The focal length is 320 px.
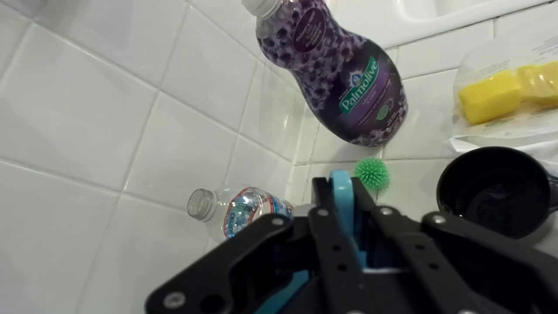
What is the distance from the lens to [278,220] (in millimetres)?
120

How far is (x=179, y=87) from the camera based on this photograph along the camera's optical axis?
35.4 cm

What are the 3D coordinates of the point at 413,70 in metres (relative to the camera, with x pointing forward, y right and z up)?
(0.412, 0.170, 0.116)

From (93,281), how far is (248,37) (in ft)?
1.094

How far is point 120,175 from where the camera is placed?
0.306 metres

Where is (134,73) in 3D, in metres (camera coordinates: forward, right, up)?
(0.317, -0.145, 0.086)

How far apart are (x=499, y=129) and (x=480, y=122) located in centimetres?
2.7

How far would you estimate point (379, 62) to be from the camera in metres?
0.334

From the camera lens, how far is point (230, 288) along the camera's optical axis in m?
0.090

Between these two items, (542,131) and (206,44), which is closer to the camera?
(542,131)

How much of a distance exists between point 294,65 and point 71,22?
197 millimetres

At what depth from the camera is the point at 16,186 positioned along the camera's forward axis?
249 millimetres

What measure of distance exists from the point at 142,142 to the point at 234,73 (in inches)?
6.02

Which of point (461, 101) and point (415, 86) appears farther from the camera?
point (415, 86)

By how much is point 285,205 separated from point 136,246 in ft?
0.502

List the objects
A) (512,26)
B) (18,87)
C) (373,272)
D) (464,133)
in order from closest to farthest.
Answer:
(373,272) → (18,87) → (464,133) → (512,26)

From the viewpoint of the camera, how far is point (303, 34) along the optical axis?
266mm

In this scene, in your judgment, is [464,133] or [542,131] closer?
[542,131]

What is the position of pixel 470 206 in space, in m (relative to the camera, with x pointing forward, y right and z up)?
(0.296, 0.175, -0.043)

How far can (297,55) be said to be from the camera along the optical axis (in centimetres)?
27.6

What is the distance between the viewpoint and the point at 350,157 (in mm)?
427

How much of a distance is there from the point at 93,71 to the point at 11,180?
11.2 cm

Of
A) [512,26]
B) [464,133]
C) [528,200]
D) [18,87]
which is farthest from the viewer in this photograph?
[512,26]
